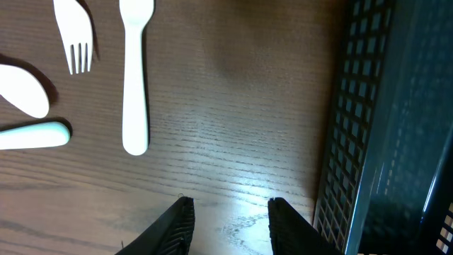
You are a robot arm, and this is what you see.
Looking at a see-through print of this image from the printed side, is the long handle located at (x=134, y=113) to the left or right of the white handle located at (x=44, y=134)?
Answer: right
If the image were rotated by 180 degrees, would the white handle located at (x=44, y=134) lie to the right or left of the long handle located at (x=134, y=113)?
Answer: right
